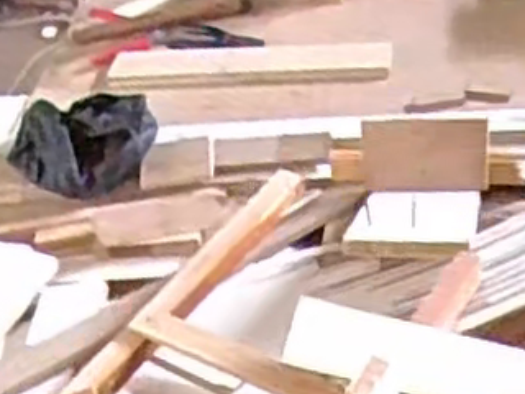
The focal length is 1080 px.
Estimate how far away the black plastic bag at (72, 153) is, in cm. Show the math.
Opposite edges: (11, 146), (151, 146)
Actual size ≈ 17.3 cm
Apparent size = 151 - 11 = 140 px
Distance from the camera = focal length · actual size / apparent size = 1080 · 17.3 / 140 = 133.5 cm
